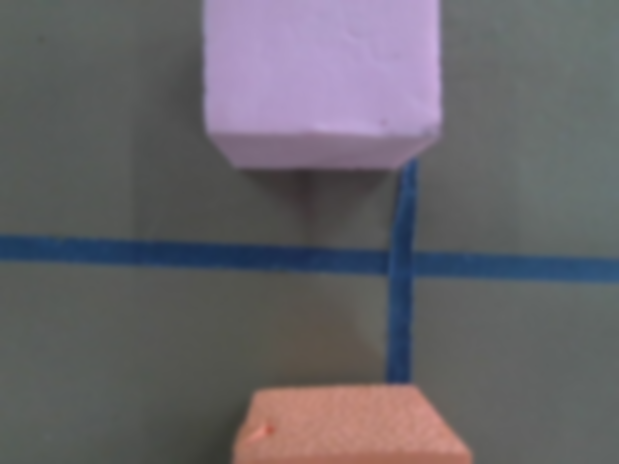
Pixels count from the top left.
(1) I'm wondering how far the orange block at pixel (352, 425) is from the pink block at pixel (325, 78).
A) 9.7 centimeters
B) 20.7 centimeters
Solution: A)
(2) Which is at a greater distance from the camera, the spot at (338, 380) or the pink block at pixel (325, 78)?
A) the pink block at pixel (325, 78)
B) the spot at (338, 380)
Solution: B)
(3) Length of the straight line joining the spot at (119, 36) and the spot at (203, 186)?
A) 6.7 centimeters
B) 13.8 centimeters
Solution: A)
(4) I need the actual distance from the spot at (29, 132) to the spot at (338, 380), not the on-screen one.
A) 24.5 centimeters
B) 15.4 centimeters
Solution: B)
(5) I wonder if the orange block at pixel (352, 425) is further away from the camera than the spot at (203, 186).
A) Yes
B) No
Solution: B)
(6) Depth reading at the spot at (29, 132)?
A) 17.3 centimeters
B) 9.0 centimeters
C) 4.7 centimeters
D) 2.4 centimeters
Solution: A)
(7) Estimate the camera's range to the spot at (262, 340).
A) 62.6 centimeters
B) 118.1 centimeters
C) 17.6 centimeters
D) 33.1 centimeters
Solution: C)
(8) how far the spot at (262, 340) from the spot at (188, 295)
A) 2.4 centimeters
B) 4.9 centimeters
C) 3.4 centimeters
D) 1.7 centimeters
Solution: C)
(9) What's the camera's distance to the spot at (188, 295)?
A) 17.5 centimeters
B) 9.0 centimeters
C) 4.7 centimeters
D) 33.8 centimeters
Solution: A)
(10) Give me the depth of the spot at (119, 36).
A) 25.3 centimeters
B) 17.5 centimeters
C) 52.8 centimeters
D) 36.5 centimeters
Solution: B)
